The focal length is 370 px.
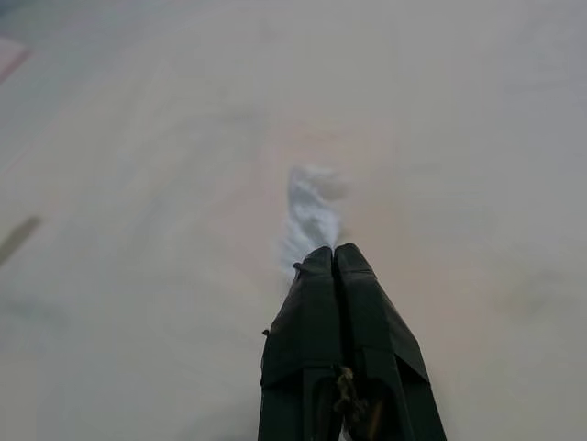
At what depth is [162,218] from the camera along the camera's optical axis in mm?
243

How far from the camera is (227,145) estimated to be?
0.274 metres

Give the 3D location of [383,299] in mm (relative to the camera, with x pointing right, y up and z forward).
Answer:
(19, -18, 76)

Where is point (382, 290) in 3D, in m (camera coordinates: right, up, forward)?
(0.019, -0.016, 0.080)

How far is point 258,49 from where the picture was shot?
36.6 cm

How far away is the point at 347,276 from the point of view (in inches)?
3.25

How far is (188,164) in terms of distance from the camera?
27.3 cm

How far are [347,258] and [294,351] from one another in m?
0.035

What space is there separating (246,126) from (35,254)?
0.178 metres

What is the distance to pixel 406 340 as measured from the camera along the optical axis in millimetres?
70

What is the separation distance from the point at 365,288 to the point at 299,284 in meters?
0.015

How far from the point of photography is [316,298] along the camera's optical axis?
7.4 centimetres

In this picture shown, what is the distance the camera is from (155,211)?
25.0 cm

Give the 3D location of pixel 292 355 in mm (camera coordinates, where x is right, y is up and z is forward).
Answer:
(0, -25, 65)

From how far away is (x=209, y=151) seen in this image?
277 mm
